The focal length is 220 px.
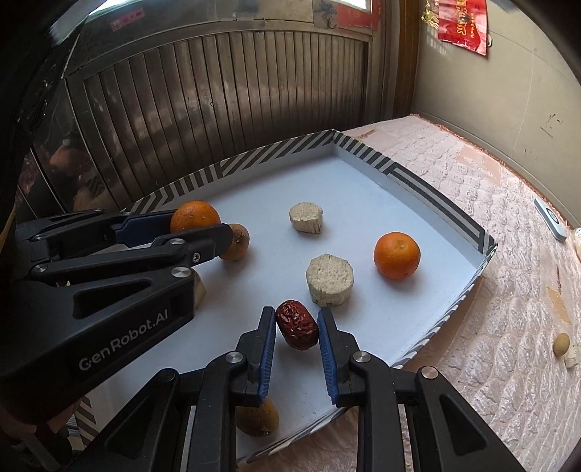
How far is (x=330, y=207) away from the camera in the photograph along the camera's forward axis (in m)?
0.202

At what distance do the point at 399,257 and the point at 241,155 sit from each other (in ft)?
0.580

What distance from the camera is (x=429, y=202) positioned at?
0.576ft

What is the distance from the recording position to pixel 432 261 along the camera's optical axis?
0.160 metres

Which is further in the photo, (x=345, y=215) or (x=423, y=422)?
(x=345, y=215)

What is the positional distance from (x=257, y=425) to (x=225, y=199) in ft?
0.651

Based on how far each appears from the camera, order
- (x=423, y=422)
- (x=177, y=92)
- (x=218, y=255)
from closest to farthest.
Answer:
(x=423, y=422), (x=218, y=255), (x=177, y=92)

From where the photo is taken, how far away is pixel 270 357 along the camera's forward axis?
0.297ft

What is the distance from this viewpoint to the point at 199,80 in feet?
0.753

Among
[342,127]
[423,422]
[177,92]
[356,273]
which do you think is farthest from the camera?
[342,127]

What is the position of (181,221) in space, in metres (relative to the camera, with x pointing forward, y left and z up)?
(0.118, 0.064, 0.021)

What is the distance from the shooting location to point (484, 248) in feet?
0.447

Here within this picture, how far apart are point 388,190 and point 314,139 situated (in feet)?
0.344

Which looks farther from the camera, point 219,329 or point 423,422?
point 219,329

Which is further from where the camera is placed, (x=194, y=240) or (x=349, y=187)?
(x=349, y=187)

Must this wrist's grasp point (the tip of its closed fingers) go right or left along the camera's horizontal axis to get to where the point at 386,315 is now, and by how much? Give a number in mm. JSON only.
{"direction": "right", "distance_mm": 62}

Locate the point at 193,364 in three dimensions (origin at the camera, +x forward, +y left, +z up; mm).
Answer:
(122, 63, -68)

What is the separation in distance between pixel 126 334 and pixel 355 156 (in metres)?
0.260

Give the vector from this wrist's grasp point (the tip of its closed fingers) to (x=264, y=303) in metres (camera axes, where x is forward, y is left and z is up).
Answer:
(0.019, 0.020, 0.006)

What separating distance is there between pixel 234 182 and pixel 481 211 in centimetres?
30.0

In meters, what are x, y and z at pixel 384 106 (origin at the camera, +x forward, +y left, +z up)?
(0.530, -0.285, 0.465)

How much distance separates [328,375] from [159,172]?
346 mm

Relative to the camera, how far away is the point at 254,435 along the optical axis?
3.36 inches

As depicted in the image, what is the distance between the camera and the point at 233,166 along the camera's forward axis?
0.211 m

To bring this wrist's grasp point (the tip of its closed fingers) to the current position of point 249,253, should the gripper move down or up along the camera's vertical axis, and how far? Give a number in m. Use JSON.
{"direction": "up", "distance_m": 0.040}

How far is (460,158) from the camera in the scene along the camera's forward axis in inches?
11.51

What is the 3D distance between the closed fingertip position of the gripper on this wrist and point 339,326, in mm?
30
